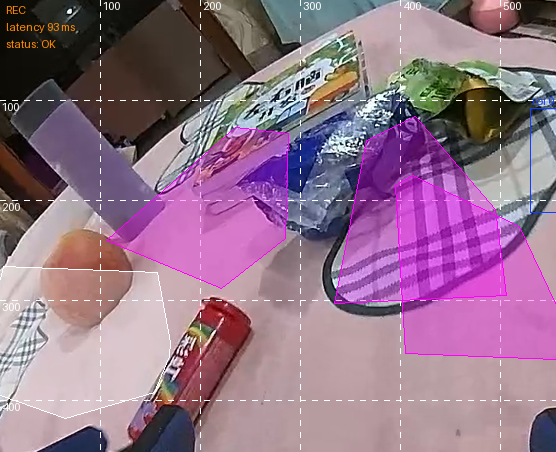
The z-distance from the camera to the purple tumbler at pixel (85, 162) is 18.2 inches.
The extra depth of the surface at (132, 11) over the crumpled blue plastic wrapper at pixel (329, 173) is 119.9 inches.
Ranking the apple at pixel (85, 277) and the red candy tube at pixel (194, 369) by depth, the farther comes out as the apple.
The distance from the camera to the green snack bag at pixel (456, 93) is 8.8 inches.
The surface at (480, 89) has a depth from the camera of 8.6 inches.
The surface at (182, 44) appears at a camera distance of 138.0 inches.
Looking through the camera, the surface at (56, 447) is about 8.4 inches away.
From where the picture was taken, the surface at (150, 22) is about 132.8 inches away.
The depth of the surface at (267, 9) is 83.3 inches.
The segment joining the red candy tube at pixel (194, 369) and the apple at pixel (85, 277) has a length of 8.6 inches.
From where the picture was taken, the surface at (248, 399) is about 8.7 inches away.
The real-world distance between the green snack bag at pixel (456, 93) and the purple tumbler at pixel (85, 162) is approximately 14.8 inches.
